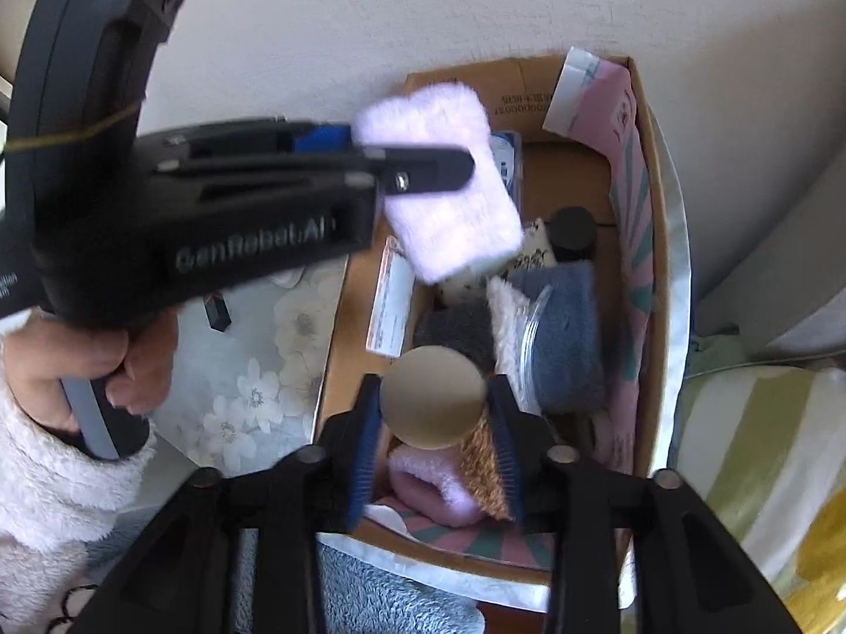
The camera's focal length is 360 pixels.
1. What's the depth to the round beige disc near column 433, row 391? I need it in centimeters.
Roughly 11.7 cm from the viewpoint.
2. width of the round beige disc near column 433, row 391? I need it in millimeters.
34 mm
